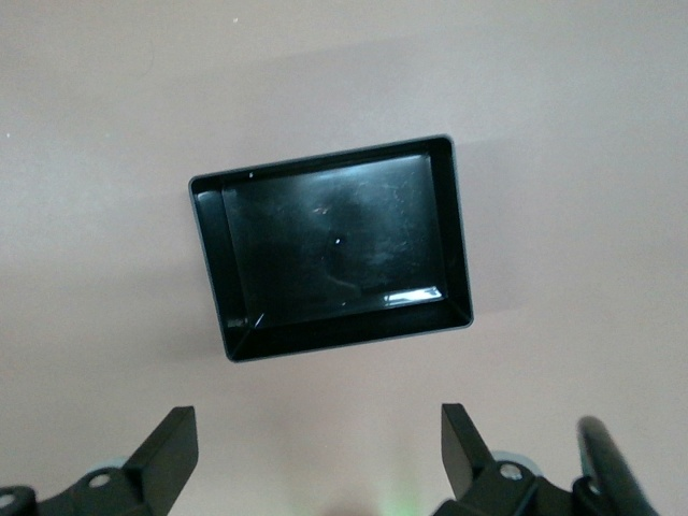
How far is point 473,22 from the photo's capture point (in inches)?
21.72

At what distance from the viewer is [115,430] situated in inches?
26.57

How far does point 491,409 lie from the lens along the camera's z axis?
2.150ft

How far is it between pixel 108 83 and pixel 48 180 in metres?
0.17

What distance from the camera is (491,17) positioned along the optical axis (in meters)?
0.55

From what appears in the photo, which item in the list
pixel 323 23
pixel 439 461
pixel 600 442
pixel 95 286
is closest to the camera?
pixel 600 442

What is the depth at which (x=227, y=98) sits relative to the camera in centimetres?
57.6

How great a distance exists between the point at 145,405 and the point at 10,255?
307 millimetres

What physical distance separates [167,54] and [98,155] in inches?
6.86

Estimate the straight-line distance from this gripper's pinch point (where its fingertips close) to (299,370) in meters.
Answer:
0.50

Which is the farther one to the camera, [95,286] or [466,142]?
[95,286]

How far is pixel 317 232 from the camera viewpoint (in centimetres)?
60.8

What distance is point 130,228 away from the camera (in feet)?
2.01

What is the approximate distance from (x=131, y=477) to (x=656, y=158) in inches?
27.94

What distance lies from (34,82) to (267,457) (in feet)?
2.15

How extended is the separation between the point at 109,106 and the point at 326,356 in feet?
1.57

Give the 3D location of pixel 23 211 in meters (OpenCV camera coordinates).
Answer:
(-0.479, -0.072, 0.609)

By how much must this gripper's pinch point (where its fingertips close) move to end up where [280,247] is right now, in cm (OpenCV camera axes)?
(-8.7, -7.7, 44.9)

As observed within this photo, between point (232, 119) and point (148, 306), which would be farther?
point (148, 306)

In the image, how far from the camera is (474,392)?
0.65 meters

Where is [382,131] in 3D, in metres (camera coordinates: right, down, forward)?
(0.049, -0.179, 0.581)

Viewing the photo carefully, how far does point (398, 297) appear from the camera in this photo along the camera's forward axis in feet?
2.05

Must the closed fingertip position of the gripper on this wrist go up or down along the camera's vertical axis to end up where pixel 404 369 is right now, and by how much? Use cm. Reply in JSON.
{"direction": "down", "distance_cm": 11.1}

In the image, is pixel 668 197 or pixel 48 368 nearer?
pixel 668 197

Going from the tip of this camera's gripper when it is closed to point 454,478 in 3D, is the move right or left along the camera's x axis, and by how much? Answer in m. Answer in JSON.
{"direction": "right", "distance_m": 0.045}

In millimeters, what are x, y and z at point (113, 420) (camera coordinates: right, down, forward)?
(-380, 263, 672)

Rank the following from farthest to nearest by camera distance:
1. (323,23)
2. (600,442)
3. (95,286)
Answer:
1. (95,286)
2. (323,23)
3. (600,442)
